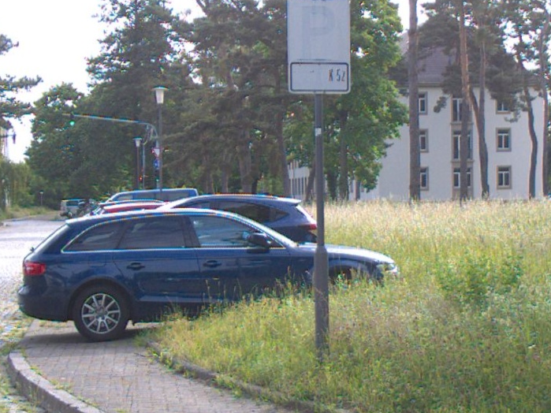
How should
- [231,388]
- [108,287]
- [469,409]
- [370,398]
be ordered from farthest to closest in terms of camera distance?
1. [108,287]
2. [231,388]
3. [370,398]
4. [469,409]

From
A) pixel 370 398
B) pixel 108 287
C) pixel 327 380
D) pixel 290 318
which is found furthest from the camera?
pixel 108 287

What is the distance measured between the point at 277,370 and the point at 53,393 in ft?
6.15

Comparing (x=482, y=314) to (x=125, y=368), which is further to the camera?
(x=125, y=368)

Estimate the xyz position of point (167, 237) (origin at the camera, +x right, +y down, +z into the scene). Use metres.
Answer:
(-1.25, 0.35, 14.74)

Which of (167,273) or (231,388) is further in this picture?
(167,273)

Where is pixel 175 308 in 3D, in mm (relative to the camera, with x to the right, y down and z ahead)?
(-1138, 1113, 14524)

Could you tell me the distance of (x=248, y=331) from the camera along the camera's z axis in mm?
11550

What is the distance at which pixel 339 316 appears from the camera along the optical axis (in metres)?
10.8

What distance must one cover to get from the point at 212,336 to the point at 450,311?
2.90 m

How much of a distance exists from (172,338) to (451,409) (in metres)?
5.52

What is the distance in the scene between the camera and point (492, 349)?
841cm

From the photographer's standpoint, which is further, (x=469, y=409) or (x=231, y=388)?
(x=231, y=388)

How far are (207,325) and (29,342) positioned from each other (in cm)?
293

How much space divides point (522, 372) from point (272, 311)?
476 centimetres

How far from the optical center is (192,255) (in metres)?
14.8

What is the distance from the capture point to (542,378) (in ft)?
25.9

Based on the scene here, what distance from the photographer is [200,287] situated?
1476cm

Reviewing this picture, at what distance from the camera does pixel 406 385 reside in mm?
8573

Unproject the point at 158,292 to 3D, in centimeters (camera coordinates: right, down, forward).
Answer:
(-135, 94, 1474)

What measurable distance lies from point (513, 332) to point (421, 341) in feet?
2.78

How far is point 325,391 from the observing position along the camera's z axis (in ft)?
29.7

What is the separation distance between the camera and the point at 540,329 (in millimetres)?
9053
